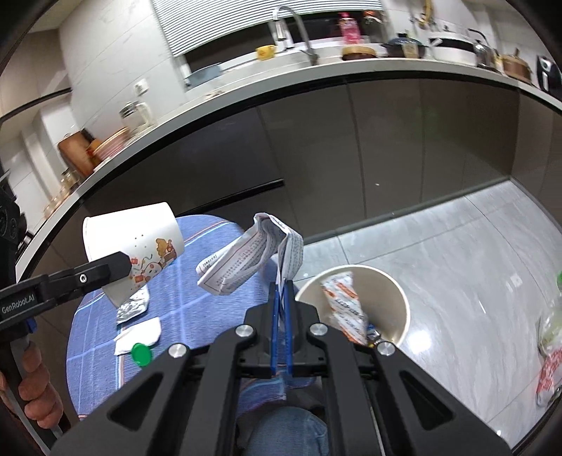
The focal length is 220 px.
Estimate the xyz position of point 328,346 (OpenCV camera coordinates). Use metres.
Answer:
(0.017, 0.041, 0.069)

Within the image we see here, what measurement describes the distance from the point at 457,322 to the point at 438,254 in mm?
340

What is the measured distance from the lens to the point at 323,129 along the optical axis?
0.714 metres

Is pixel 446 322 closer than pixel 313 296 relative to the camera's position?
No

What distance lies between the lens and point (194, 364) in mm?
64

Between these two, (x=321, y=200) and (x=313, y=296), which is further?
(x=321, y=200)

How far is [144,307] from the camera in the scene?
0.988 ft

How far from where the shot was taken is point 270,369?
65 mm

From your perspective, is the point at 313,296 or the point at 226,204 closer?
the point at 313,296

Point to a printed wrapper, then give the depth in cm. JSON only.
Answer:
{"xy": [346, 309], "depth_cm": 37.2}

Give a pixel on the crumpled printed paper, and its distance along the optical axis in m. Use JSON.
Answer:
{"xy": [253, 256], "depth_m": 0.131}

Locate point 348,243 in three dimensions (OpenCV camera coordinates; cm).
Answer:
(32.1, 5.0, 101.7)

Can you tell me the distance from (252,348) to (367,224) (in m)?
1.066

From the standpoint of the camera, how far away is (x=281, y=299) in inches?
4.28

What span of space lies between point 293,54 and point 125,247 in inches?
52.06

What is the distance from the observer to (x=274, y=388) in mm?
234

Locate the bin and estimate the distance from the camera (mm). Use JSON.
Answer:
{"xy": [397, 298], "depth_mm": 311}

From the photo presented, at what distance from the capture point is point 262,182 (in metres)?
0.840

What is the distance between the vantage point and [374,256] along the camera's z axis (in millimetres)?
909

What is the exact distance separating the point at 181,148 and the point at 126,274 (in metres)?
0.734
